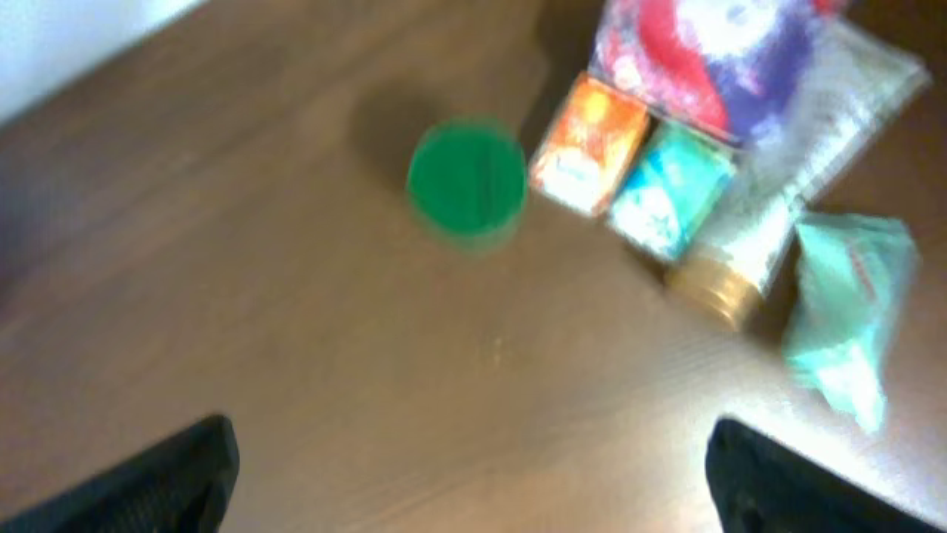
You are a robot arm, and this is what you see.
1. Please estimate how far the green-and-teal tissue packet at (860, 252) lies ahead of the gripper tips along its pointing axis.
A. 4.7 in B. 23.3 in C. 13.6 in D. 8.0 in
D
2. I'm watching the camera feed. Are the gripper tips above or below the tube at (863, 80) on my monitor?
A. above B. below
B
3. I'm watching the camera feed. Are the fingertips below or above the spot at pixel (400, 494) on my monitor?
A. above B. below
A
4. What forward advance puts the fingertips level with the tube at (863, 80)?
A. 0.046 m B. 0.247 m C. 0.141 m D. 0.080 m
B
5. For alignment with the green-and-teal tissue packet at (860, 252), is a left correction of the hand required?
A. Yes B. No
B
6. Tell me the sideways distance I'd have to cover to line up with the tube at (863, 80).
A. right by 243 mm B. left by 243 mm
A
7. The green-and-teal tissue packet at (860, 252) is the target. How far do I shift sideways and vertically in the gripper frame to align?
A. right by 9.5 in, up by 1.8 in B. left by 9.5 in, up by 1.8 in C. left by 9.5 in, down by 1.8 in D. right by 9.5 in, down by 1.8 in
D
